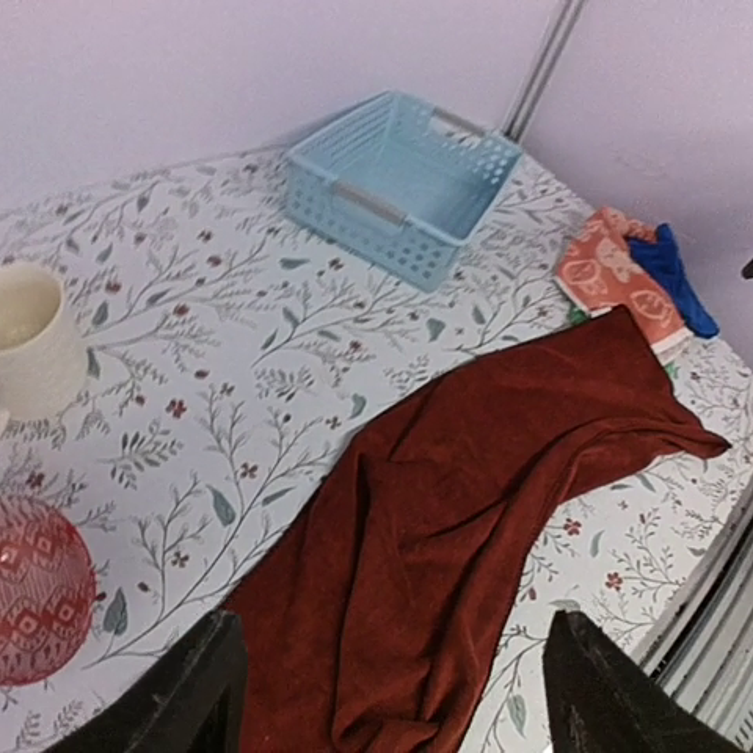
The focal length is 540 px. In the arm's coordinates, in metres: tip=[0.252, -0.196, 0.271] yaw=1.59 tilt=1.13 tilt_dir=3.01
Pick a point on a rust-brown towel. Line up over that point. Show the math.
Rust-brown towel: at (375, 611)
Spot straight below the gripper: (273, 693)
Offset right in the picture ≈ 0.064 m
Offset up in the picture ≈ 0.062 m
Picture right, in the arm's axes = (cos(yaw), sin(yaw)) = (cos(1.59), sin(1.59)) = (-0.019, 1.000)
Picture up, in the arm's axes = (-sin(yaw), cos(yaw)) = (-1.000, -0.019)
Move = offset right · picture right + offset up · picture up = 0.064 · (-0.019, 1.000) + 0.062 · (-1.000, -0.019) = (-0.063, 0.063) m
Target = tip + move = (0.252, -0.196) + (-0.063, 0.063) = (0.189, -0.133) m
Distance to move = √((-0.063)² + 0.063²) = 0.089 m
Lined up before the move (within 0.02 m)? 0.089 ≥ 0.02, so no
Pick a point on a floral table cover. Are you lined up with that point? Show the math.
Floral table cover: at (247, 341)
Spot straight below the gripper: (273, 693)
Offset right in the picture ≈ -0.053 m
Offset up in the picture ≈ 0.287 m
Picture right, in the arm's axes = (cos(yaw), sin(yaw)) = (cos(1.59), sin(1.59)) = (-0.019, 1.000)
Picture up, in the arm's axes = (-sin(yaw), cos(yaw)) = (-1.000, -0.019)
Move = offset right · picture right + offset up · picture up = -0.053 · (-0.019, 1.000) + 0.287 · (-1.000, -0.019) = (-0.286, -0.058) m
Target = tip + move = (0.252, -0.196) + (-0.286, -0.058) = (-0.034, -0.254) m
Distance to move = √((-0.286)² + (-0.058)²) = 0.292 m
Lined up (within 0.02 m)? 0.292 ≥ 0.02, so no
